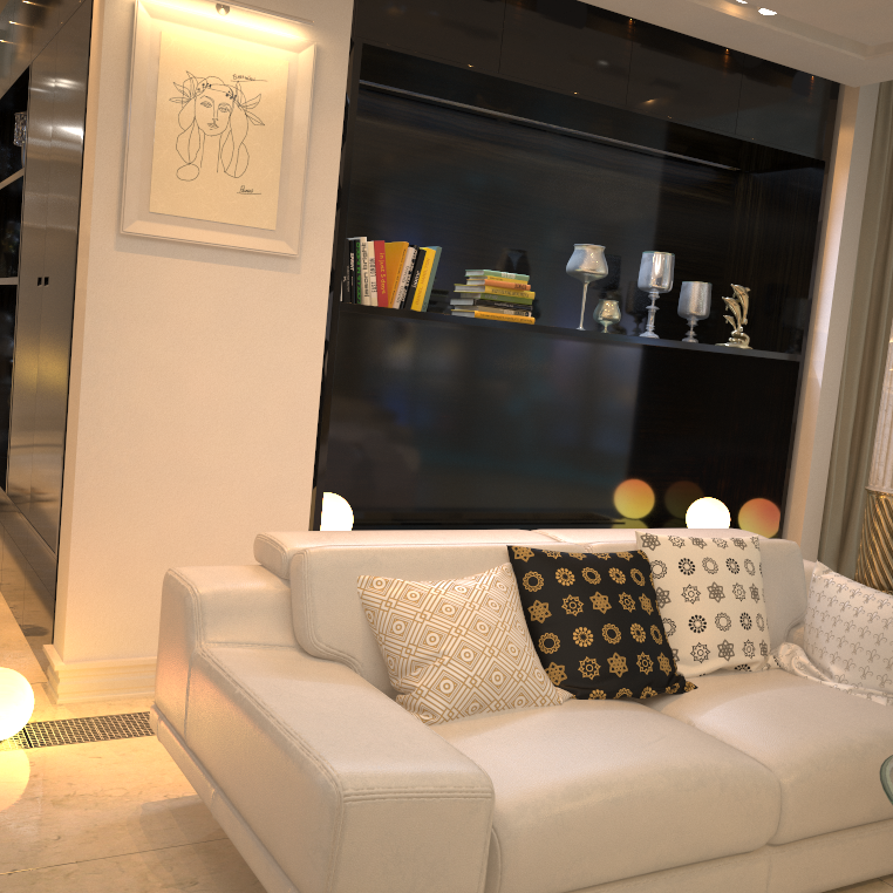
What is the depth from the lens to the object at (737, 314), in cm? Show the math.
Opposite edges: (737, 284), (734, 347)
Physical size parallel to the image plane ≈ 29.7 cm
Apparent size = √((737 - 734)² + (347 - 284)²) = 63 px
Focal length ≈ 1040 px
Distance = focal length · physical size / apparent size = 1040 · 29.7 / 63 = 490.3 cm
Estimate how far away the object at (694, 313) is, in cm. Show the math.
Opposite edges: (695, 281), (692, 342)
Physical size parallel to the image plane ≈ 30.1 cm
Apparent size = √((695 - 692)² + (342 - 281)²) = 61 px
Distance = focal length · physical size / apparent size = 1040 · 30.1 / 61 = 513.2 cm
